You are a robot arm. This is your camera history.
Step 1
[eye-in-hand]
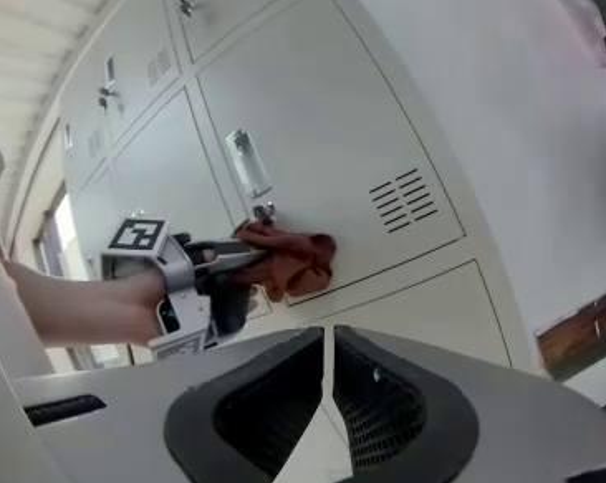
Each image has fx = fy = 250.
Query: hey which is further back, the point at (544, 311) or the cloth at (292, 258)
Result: the point at (544, 311)
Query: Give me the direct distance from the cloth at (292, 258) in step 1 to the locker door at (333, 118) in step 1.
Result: 189 mm
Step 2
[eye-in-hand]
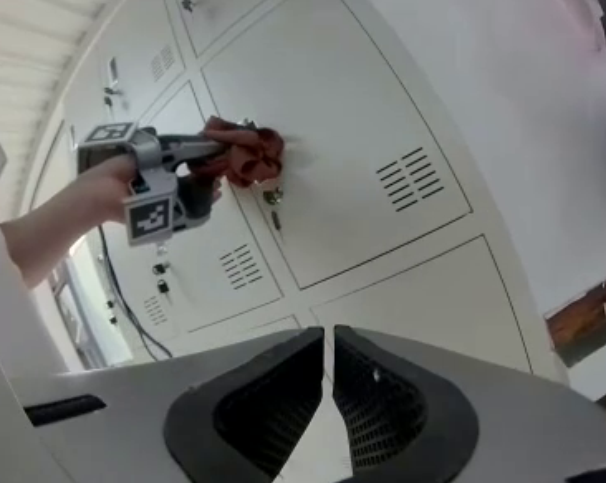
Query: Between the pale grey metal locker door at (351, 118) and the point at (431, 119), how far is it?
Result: 101 mm
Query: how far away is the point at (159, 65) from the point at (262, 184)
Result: 364 mm
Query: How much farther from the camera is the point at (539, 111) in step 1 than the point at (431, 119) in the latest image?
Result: 200 mm
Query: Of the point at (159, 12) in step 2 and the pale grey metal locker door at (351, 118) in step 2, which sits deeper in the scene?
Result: the point at (159, 12) in step 2
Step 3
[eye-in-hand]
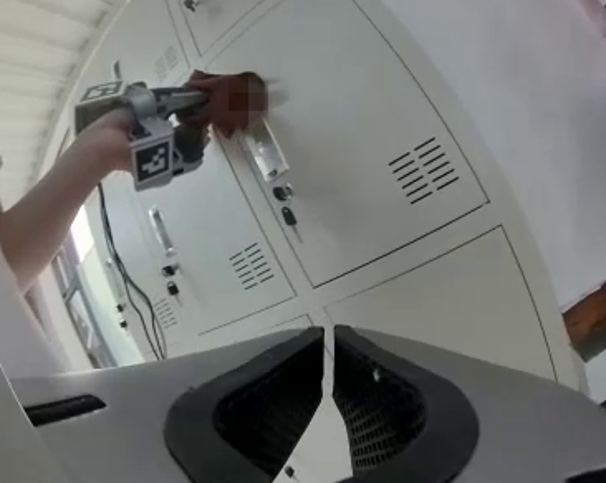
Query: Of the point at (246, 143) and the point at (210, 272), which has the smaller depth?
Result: the point at (246, 143)
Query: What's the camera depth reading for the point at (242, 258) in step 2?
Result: 400 mm
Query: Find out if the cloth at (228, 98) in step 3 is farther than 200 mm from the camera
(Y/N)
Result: Y
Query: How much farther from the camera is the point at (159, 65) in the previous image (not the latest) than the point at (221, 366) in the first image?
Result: 327 mm
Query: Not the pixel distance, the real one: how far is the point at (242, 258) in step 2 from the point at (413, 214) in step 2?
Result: 264 mm
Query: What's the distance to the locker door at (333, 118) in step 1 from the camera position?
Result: 298 mm
